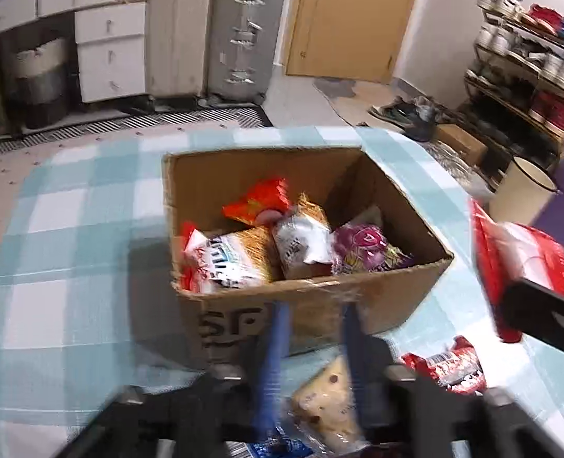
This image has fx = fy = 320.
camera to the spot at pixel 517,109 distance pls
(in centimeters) 115.4 centimeters.
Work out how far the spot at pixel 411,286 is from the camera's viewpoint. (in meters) 0.223 meters.
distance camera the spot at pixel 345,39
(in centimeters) 199.1 centimeters.
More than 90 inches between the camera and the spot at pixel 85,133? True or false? False.
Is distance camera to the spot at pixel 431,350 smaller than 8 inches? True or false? False.
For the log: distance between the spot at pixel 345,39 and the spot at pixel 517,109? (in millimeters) 1334 millimeters.
